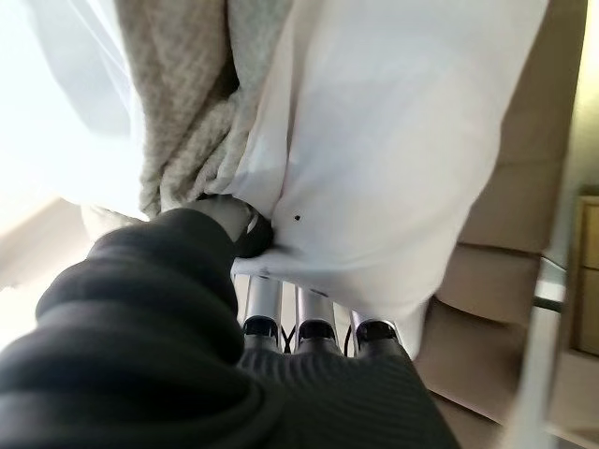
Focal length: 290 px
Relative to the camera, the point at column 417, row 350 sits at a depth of 24.7 inches.
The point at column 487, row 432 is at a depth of 21.3 inches.
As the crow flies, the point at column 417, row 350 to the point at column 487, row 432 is 6.3 inches.
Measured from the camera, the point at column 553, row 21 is 11.6 inches away.
